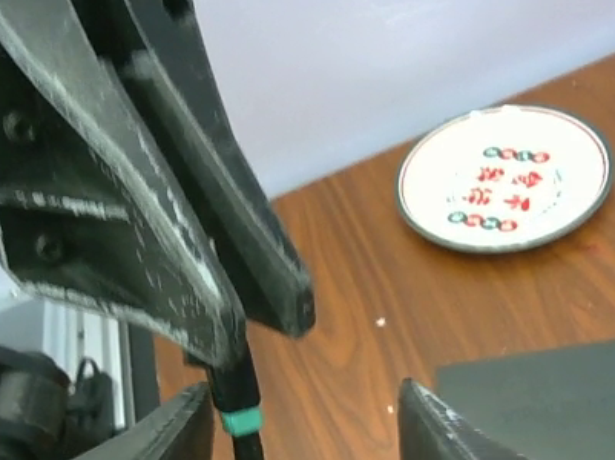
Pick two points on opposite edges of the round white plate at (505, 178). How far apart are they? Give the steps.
True span ~ 19.7 cm
Edge pixels: (399, 179), (612, 179)
Span in the image = 612 - 399 = 213 px
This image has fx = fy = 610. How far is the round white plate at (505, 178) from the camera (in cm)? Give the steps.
Depth = focal length * true span / span in the image = 610 * 19.7 / 213 = 56.4 cm
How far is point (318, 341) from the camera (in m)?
0.548
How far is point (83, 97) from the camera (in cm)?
11.4
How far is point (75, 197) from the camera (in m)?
0.129
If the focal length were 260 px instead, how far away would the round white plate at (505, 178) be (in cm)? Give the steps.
Depth = focal length * true span / span in the image = 260 * 19.7 / 213 = 24.0 cm
